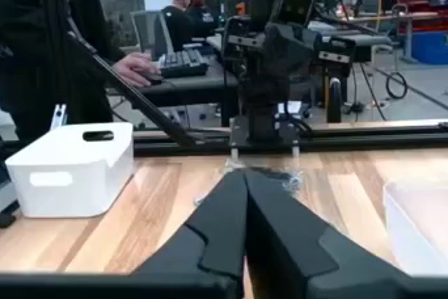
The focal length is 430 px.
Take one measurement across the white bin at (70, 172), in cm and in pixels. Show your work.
Real size ≈ 19.0 cm
Opposite edges: (10, 173), (133, 168)
Size in pixels = √((133 − 10)² + (173 − 168)²) = 123 px
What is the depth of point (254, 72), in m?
0.707
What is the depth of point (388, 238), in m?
0.469
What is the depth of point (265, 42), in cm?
56.2
